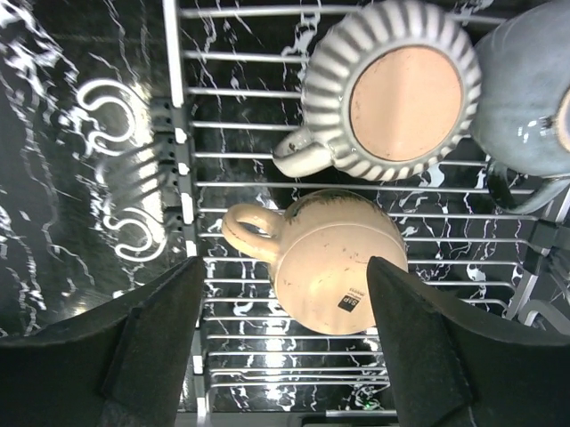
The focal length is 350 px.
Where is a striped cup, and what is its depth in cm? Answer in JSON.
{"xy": [392, 90], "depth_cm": 17.5}
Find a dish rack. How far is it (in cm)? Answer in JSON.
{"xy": [175, 90], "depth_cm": 21.9}
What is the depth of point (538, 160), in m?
0.20
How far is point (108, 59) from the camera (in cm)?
27.2
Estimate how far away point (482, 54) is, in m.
0.20
